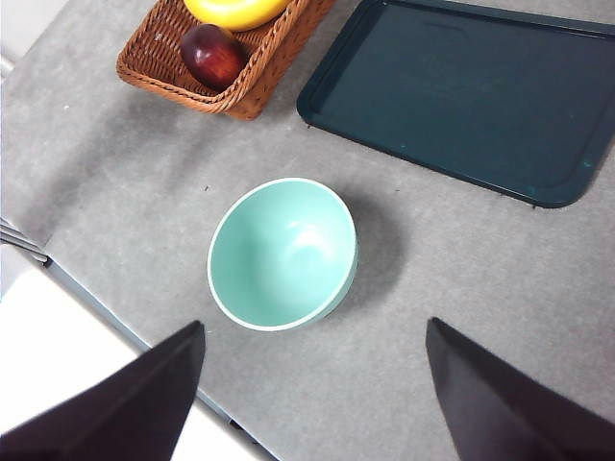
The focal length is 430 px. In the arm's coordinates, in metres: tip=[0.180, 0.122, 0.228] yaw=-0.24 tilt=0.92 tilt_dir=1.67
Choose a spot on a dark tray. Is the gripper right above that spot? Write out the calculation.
Dark tray: at (461, 96)
Where the gripper would land: (435, 405)
Offset right in the image ≈ 0.052 m
Offset up in the image ≈ 0.244 m
Image right, in the arm's axes = (cos(yaw), sin(yaw)) = (cos(-0.24), sin(-0.24)) = (0.971, -0.238)
Image up, in the arm's axes = (-sin(yaw), cos(yaw)) = (0.238, 0.971)
Move = offset right * image right + offset up * image up = 0.052 * (0.971, -0.238) + 0.244 * (0.238, 0.971) = (0.109, 0.225) m
New position = tip + move = (0.180, 0.122) + (0.109, 0.225) = (0.289, 0.347) m
Length of the move = sqrt(0.109^2 + 0.225^2) = 0.250 m
Lined up (within 0.02 m)? 0.250 >= 0.02, so no
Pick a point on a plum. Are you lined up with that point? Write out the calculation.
Plum: at (213, 55)
Where the gripper would land: (435, 405)
Offset right in the image ≈ -0.168 m
Offset up in the image ≈ 0.321 m
Image right, in the arm's axes = (cos(yaw), sin(yaw)) = (cos(-0.24), sin(-0.24)) = (0.971, -0.238)
Image up, in the arm's axes = (-sin(yaw), cos(yaw)) = (0.238, 0.971)
Move = offset right * image right + offset up * image up = -0.168 * (0.971, -0.238) + 0.321 * (0.238, 0.971) = (-0.087, 0.352) m
New position = tip + move = (0.180, 0.122) + (-0.087, 0.352) = (0.093, 0.474) m
Length of the move = sqrt((-0.087)^2 + 0.352^2) = 0.363 m
Lined up (within 0.02 m)? 0.363 >= 0.02, so no
